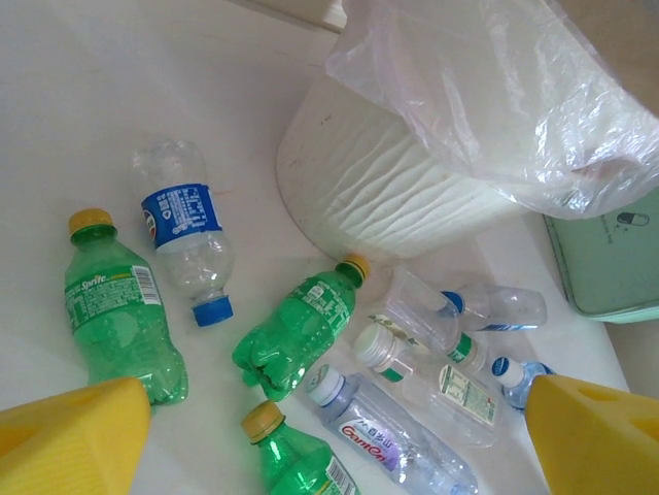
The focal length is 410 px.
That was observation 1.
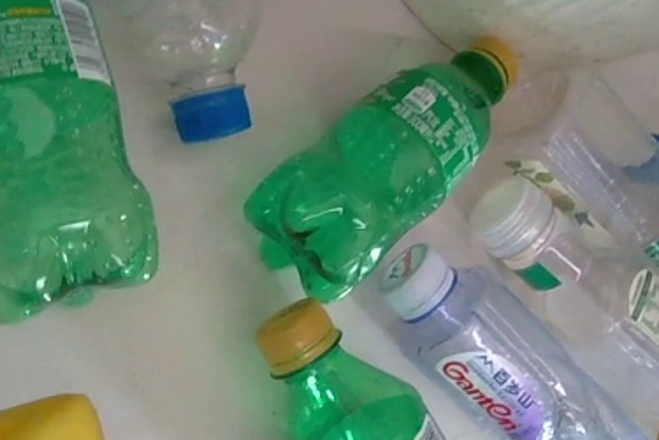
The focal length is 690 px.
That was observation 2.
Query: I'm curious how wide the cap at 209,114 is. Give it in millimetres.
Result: 19 millimeters
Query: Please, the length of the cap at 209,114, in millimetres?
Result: 29 millimeters
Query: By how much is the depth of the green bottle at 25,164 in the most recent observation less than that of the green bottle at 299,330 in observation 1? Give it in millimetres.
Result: 118 millimeters
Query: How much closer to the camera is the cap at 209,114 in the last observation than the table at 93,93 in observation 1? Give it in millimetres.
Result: 105 millimeters
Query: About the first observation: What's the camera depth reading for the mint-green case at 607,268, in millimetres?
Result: 600 millimeters
